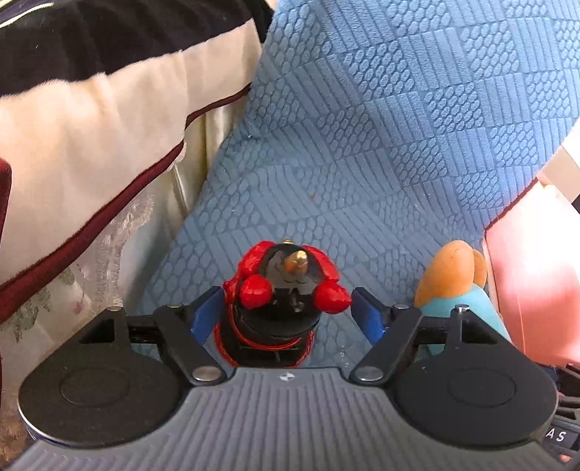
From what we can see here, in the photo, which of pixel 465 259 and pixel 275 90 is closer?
pixel 465 259

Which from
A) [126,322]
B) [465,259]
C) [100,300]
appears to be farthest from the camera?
[465,259]

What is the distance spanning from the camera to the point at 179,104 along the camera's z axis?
18.0 cm

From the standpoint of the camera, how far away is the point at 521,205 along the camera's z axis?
0.944 feet

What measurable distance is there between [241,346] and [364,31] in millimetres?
295

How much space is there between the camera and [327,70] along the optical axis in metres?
0.262

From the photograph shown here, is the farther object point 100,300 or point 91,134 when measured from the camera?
point 100,300

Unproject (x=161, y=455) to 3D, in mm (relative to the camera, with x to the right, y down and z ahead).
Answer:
(-23, 41, 35)

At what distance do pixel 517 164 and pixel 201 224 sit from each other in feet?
1.233

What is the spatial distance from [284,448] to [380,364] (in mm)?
36

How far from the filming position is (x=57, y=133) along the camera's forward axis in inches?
3.53

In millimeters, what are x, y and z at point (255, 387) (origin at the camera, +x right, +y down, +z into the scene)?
(-8, 35, 57)

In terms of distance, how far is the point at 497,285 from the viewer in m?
0.297

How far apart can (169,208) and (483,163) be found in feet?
1.183

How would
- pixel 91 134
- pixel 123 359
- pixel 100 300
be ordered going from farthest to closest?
pixel 100 300
pixel 91 134
pixel 123 359

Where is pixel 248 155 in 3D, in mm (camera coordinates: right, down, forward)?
(-46, -89, 299)

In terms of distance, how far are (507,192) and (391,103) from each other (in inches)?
7.82

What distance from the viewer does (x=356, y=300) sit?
13.1 centimetres

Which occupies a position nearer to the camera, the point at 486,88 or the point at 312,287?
the point at 312,287

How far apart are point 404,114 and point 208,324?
11.41 inches

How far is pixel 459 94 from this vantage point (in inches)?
9.09

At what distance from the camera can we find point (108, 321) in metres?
0.080

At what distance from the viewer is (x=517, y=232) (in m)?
0.287
